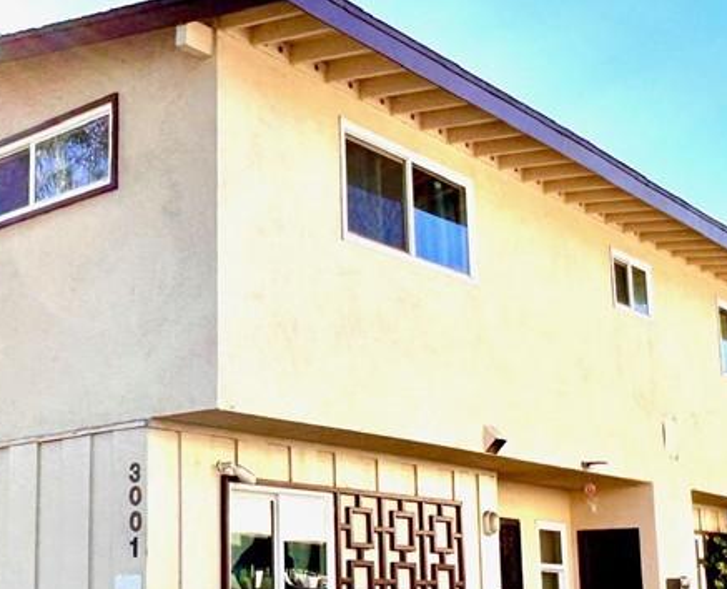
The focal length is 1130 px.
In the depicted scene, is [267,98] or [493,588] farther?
[493,588]

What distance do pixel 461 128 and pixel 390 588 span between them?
12.9 feet

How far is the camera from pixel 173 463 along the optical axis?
296 inches

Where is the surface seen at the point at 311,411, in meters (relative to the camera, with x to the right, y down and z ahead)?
(-0.37, 0.83, 7.88)

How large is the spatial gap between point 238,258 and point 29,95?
9.15 ft

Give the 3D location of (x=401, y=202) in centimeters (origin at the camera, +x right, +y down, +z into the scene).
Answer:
(30, -74, 934)

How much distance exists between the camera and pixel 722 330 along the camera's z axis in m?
14.6

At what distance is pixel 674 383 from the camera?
13.0m

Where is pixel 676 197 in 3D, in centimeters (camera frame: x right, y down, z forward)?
(319, -97, 1210)

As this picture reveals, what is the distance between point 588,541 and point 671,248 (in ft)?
11.5

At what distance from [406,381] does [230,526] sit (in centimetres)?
189

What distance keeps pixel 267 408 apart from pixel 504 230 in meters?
3.89

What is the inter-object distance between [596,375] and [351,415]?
4089mm

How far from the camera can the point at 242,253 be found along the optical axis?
297 inches

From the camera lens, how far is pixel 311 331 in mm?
8023

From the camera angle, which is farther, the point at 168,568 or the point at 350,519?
the point at 350,519

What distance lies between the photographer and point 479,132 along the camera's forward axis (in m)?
10.1

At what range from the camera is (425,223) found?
9565 millimetres

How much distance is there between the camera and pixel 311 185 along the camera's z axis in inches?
330

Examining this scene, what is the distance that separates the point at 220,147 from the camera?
7.61m

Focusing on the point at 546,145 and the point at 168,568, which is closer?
the point at 168,568
